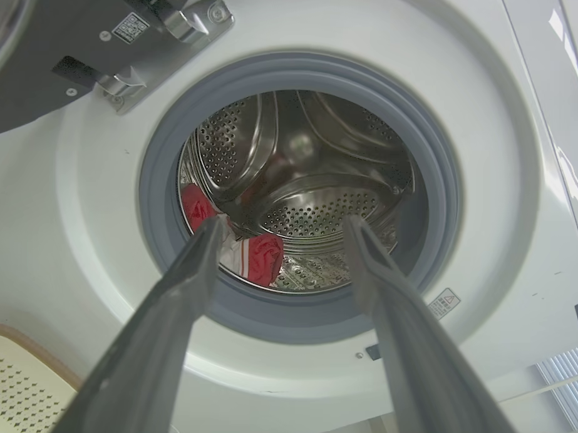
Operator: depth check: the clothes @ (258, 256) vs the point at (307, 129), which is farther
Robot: The point at (307, 129).
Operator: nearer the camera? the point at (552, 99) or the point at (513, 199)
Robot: The point at (552, 99).
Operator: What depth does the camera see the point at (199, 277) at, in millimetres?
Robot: Approx. 88 mm.
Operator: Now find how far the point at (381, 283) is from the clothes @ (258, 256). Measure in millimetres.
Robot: Approx. 493 mm.
